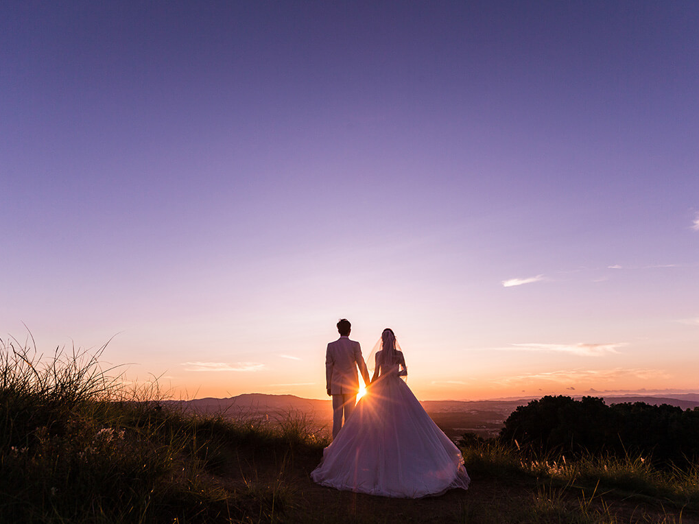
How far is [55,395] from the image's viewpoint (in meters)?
6.42

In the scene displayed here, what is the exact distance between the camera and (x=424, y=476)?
285 inches

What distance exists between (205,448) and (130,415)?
1592mm

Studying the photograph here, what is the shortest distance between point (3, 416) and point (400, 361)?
5889 millimetres

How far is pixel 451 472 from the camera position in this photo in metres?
7.62

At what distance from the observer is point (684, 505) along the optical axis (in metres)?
6.37

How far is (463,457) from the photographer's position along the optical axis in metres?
9.30

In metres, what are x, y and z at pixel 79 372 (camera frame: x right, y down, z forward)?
(-3.87, 1.61, 6.83)

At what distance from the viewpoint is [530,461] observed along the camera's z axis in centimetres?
966

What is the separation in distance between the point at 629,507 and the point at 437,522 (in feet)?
11.6

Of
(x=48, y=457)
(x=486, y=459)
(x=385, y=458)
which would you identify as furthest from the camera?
(x=486, y=459)

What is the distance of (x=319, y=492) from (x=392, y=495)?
1167 mm

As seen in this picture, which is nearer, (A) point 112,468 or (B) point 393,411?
(A) point 112,468

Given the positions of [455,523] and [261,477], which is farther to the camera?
[261,477]

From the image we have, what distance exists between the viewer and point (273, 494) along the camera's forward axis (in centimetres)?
621

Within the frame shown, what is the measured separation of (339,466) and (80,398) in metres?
4.08

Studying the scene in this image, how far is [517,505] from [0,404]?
22.4 feet

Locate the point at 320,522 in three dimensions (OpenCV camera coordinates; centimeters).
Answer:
(-31, 289, 510)

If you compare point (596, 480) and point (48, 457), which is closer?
point (48, 457)

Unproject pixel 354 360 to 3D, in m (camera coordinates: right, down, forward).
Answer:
(0.12, 2.20, 10.19)

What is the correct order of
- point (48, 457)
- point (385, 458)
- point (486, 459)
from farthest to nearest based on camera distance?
point (486, 459) > point (385, 458) > point (48, 457)

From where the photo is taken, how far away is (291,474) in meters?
8.60

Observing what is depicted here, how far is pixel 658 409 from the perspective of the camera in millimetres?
14360
